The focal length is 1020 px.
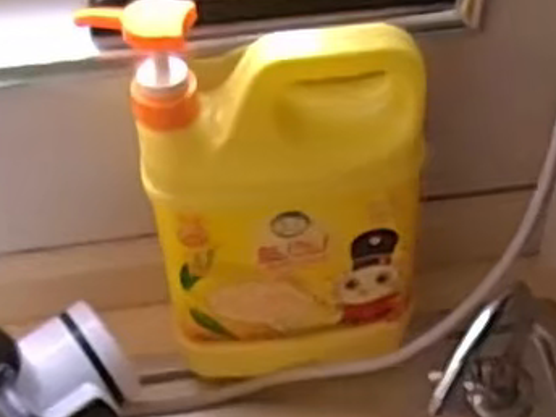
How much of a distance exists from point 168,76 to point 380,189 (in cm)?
12.6

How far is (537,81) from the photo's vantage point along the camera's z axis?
1.821 feet

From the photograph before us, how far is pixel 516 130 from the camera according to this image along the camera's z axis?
57.9 cm

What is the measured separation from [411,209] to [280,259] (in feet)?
0.253

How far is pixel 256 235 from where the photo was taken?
0.543 m

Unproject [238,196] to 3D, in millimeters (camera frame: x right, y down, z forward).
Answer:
(-20, -6, 526)

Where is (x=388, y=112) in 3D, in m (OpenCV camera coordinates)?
(0.055, -0.048, 0.506)

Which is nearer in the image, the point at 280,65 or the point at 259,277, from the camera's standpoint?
the point at 280,65

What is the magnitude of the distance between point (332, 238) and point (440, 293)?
176 mm

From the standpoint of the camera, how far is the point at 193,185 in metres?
0.518

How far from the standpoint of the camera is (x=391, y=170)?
0.525m

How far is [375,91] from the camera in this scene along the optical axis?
50.3 centimetres

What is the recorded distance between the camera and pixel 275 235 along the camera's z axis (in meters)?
0.543

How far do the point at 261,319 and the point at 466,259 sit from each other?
16.9cm

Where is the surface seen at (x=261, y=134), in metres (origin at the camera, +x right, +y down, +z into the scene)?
(-0.008, -0.037, 0.508)

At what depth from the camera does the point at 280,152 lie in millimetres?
513

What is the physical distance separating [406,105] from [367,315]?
0.515ft

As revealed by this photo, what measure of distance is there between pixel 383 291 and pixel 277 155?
12.6cm

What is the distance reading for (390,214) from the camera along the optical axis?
1.793 ft
